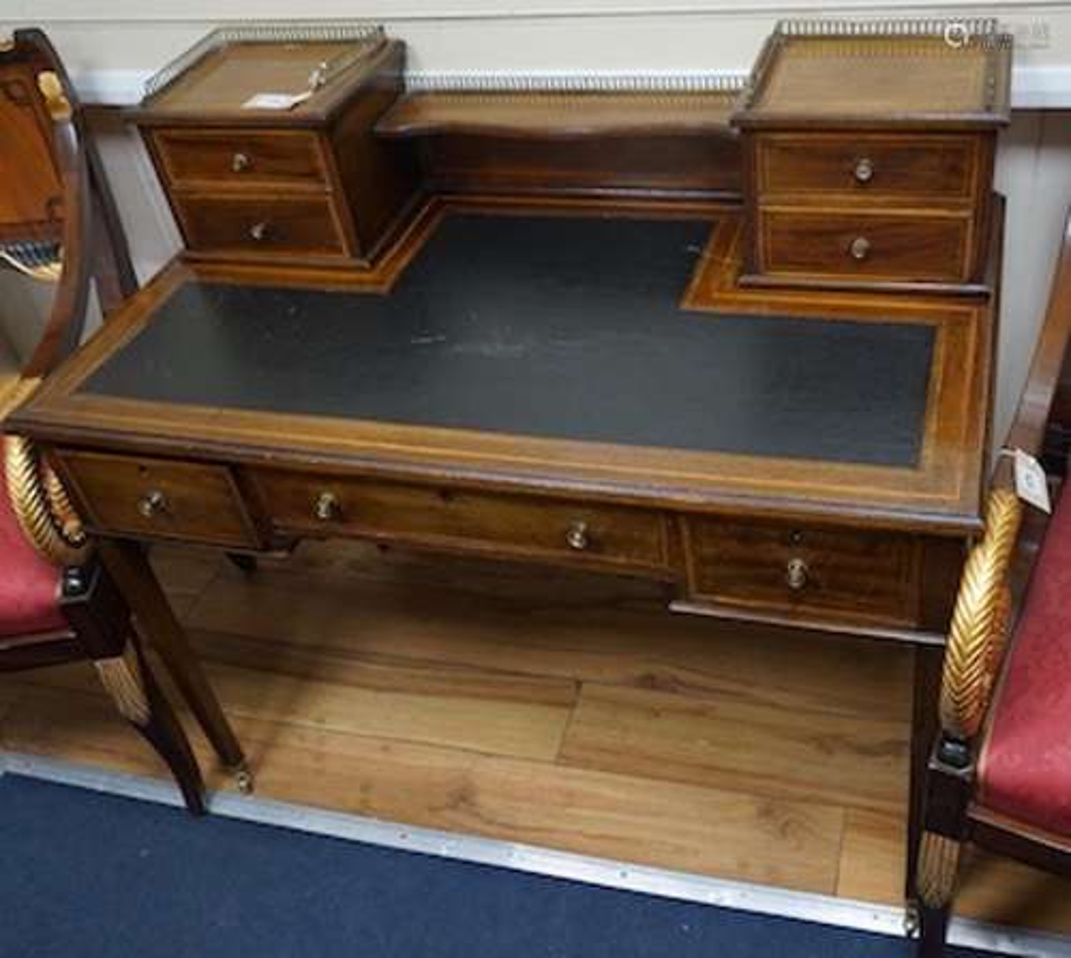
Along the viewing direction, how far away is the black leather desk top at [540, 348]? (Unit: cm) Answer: About 197.3cm.
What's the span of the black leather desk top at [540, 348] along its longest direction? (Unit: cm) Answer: About 89.4cm.
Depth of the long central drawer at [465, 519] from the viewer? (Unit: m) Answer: About 1.930m.
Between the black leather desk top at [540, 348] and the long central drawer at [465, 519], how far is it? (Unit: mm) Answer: About 209mm.
